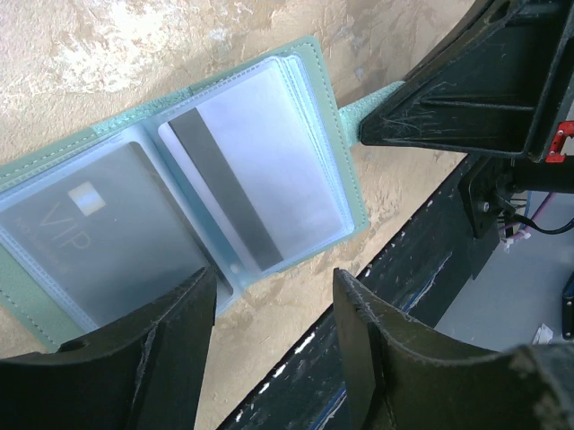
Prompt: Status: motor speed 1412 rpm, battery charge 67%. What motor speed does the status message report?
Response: The motor speed is reported as 1412 rpm.

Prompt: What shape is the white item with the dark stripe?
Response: It is a rectangle with rounded corners.

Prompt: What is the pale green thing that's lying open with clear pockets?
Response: A card holder.

Prompt: What distance is the grey VIP card at (91, 233) from the camera at (metres)?
Response: 0.132 m

Prompt: Can you estimate how far the spot at (404, 270) is from the grey VIP card at (91, 233) (metres)?
Response: 0.228 m

Prompt: What is the Euclidean distance between pixel (440, 67) and pixel (396, 334) (metres)?
Response: 0.132 m

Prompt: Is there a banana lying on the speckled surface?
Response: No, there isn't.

Prompt: Is the spot at (404, 270) at less than 0.2 m from the camera?
Response: no

